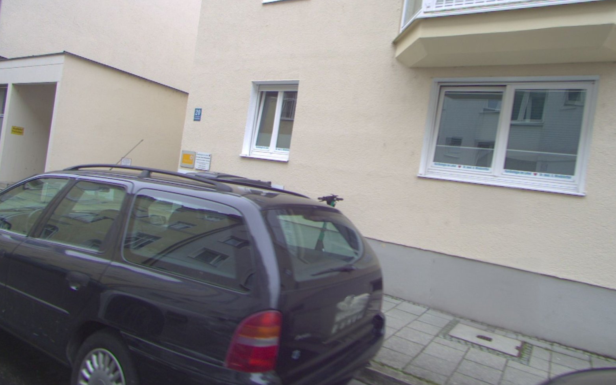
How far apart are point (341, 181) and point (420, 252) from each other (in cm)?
161

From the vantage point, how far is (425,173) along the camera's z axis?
218 inches

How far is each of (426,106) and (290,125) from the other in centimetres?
570

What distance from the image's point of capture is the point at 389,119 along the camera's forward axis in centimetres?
571

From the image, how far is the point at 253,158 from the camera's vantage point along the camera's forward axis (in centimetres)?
712

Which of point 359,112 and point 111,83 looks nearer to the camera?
point 359,112

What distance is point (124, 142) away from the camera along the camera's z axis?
41.9ft

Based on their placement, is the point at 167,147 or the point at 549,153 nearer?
the point at 549,153

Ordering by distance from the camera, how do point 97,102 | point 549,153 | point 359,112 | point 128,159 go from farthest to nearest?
point 128,159 > point 97,102 > point 359,112 > point 549,153

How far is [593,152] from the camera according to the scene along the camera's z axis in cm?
442

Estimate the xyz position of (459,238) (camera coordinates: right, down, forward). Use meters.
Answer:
(2.00, 0.59, 5.05)

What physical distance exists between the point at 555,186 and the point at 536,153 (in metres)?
0.45

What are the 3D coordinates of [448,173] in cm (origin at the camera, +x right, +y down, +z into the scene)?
(199, -25, 538)

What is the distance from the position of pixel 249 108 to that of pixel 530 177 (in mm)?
4799

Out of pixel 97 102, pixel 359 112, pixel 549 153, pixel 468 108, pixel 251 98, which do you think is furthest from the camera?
pixel 97 102

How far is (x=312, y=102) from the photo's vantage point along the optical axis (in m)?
6.49

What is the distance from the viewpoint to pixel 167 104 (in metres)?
13.8

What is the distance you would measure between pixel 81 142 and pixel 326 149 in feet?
29.2

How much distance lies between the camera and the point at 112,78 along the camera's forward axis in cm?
1228

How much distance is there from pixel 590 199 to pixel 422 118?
2.24m

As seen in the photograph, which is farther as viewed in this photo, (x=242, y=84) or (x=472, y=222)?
(x=242, y=84)

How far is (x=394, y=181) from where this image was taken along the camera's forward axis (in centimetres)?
560

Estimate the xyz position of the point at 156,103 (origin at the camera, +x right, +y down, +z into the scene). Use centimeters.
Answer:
(-514, -291, 1345)
